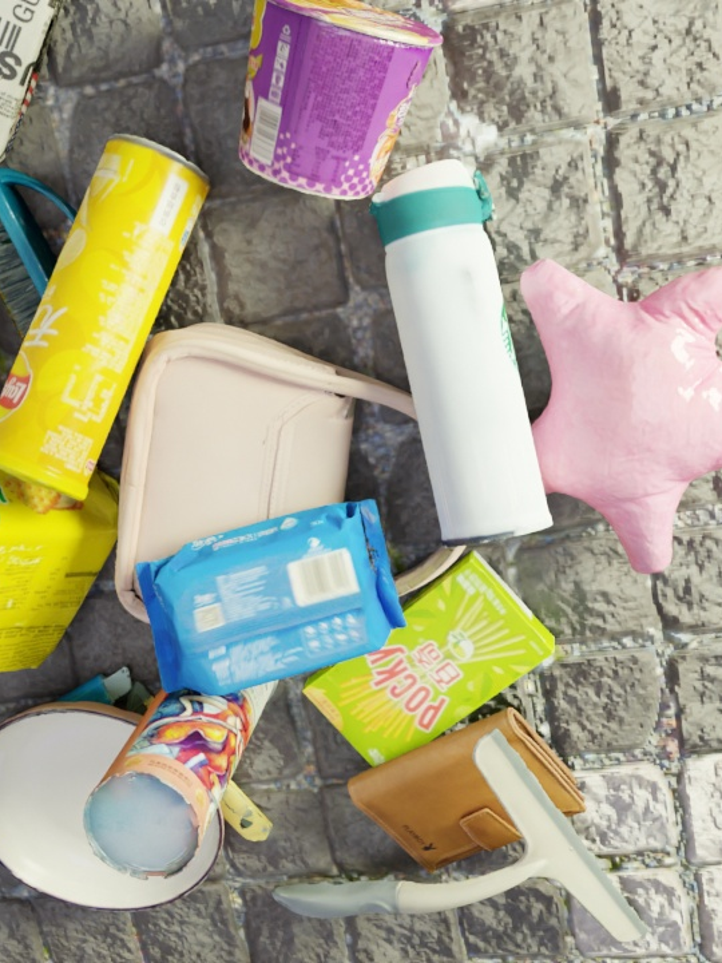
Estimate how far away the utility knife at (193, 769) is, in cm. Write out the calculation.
Edge pixels: (107, 779), (275, 683)
Physical size across the view ≈ 14.3 cm
Size in pixels = √((275 − 107)² + (779 − 683)²) = 193 px
Focal length ≈ 1230 px
Distance = focal length × physical size / size in pixels = 1230 × 14.3 / 193 = 91.1 cm
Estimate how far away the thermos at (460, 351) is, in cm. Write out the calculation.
Edge pixels: (421, 165), (501, 539)
Physical size across the view ≈ 22.8 cm
Size in pixels = √((501 − 421)² + (539 − 165)²) = 382 px
Distance = focal length × physical size / size in pixels = 1230 × 22.8 / 382 = 73.4 cm
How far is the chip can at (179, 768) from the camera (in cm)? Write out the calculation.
Edge pixels: (244, 690), (144, 878)
Physical size across the view ≈ 13.5 cm
Size in pixels = √((244 − 144)² + (878 − 690)²) = 213 px
Distance = focal length × physical size / size in pixels = 1230 × 13.5 / 213 = 78.0 cm
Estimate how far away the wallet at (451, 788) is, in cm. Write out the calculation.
Edge pixels: (384, 831), (556, 754)
Physical size across the view ≈ 13.0 cm
Size in pixels = √((556 − 384)² + (831 − 754)²) = 188 px
Distance = focal length × physical size / size in pixels = 1230 × 13.0 / 188 = 85.1 cm
